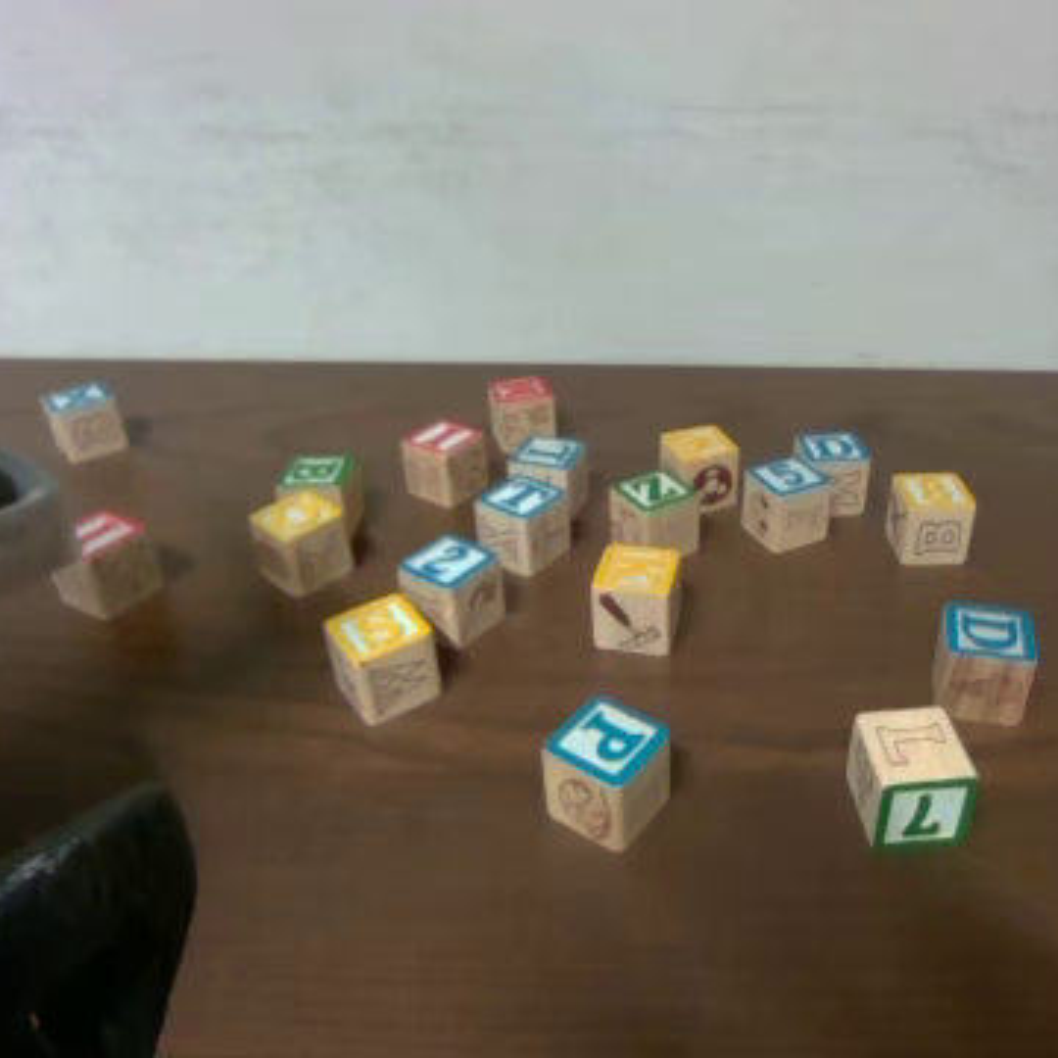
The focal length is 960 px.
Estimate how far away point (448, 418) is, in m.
0.553
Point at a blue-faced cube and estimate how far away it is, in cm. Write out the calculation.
Pixel: (606, 750)
Edge pixels: (574, 827), (640, 716)
Apparent size = √((640 − 574)² + (827 − 716)²) = 129 px
Real size ≈ 4.0 cm
Distance from the camera = focal length × real size / apparent size = 960 × 4.0 / 129 = 29.8 cm
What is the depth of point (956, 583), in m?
0.412
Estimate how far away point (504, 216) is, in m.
0.571
